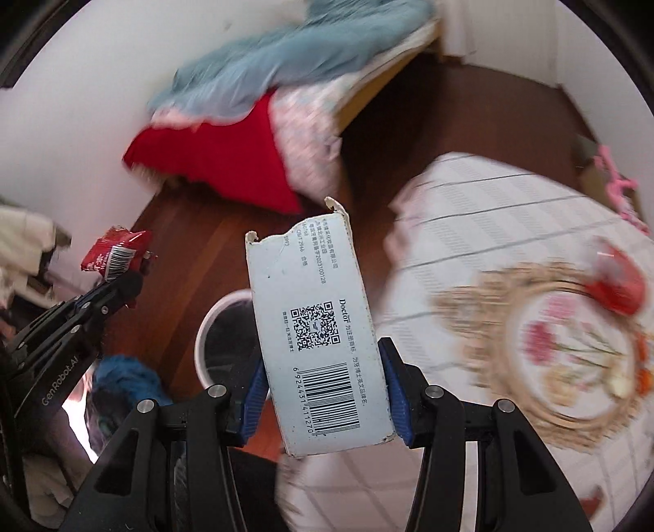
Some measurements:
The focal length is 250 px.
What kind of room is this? A bedroom
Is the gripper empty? No, it is holding a white box.
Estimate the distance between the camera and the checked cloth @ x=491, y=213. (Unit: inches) In camera coordinates, the checked cloth @ x=491, y=213 has a depth of 10.2 in.
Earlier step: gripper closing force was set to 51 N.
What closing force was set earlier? The closing force was set to 51 N.
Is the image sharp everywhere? No, some areas look soft
